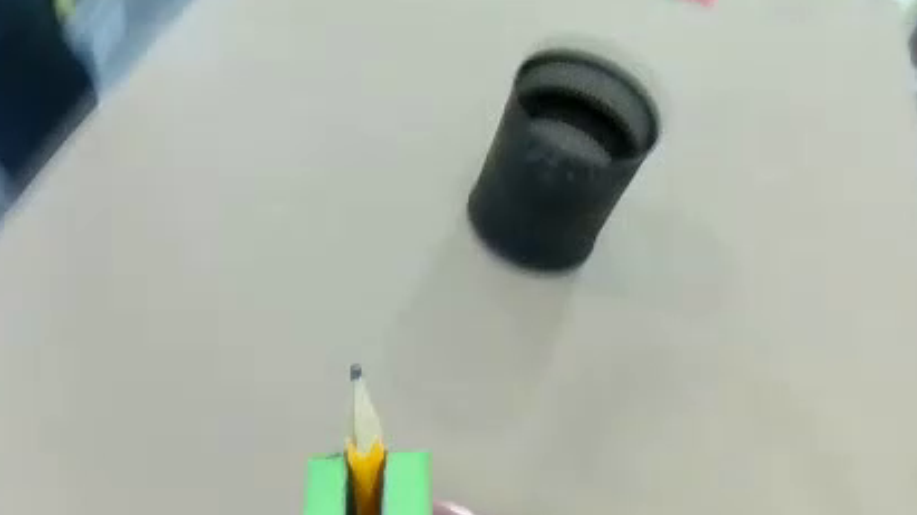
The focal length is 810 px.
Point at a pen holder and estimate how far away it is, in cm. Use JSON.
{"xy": [587, 112], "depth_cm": 44.5}
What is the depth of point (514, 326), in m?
0.448
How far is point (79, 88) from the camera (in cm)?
107.0
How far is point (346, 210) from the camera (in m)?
0.475
